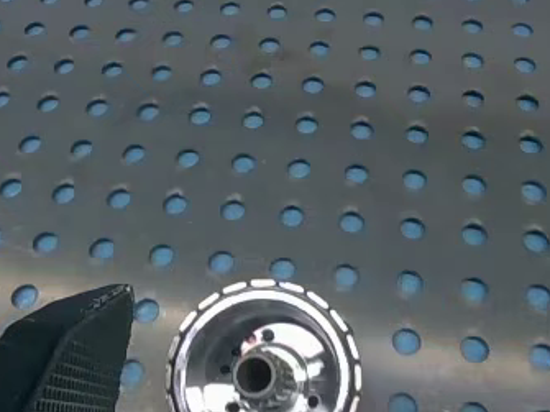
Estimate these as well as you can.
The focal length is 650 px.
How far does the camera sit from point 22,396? 2.6 in
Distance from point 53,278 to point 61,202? 1.2 in
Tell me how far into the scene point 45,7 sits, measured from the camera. 11.3 in
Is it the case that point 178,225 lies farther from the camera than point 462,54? no
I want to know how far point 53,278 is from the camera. 8.5 in
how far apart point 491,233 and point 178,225 4.2 in
